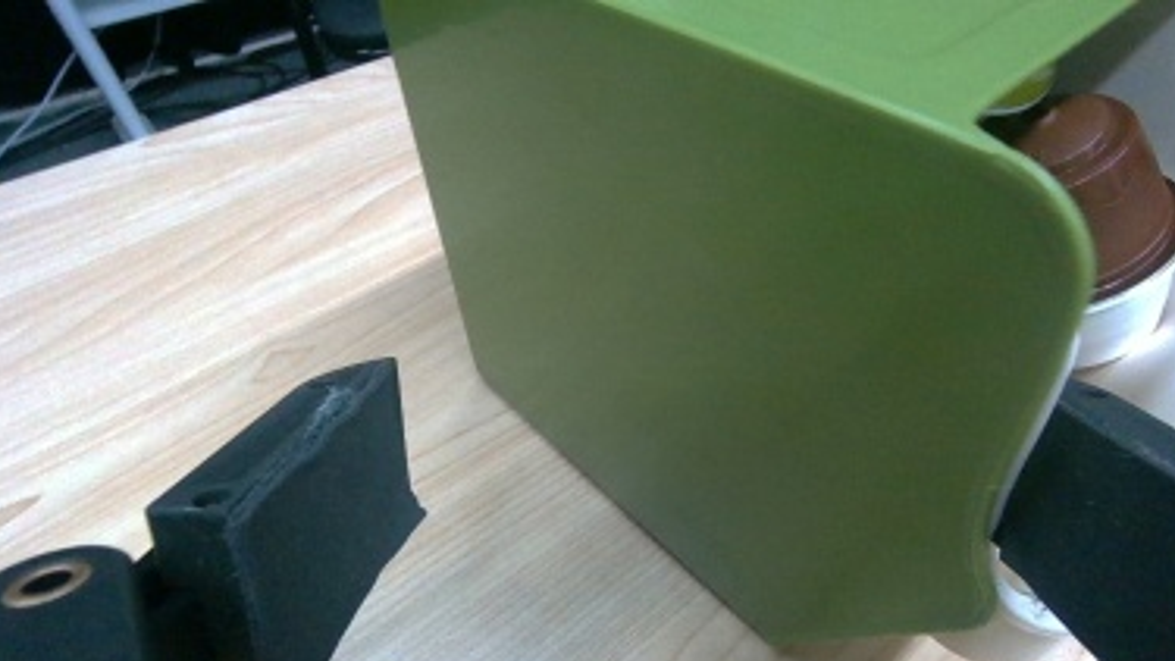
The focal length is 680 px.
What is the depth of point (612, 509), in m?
0.184
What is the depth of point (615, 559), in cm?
17.4
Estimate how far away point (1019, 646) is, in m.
0.097
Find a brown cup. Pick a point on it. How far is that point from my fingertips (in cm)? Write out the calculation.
Where the fingertips would meet: at (687, 421), depth ≈ 11.4 cm
Brown cup: at (1085, 142), depth ≈ 14.5 cm
Forward = object depth - fingertip depth = 14.5 - 11.4 = 3.1 cm
Right of the fingertips ≈ 8.8 cm
Down from the fingertips ≈ -5.8 cm
Distance = sqrt(forward^2 + right^2 + down^2) = sqrt(3.1^2 + 8.8^2 + (-5.8)^2) = 11.0 cm
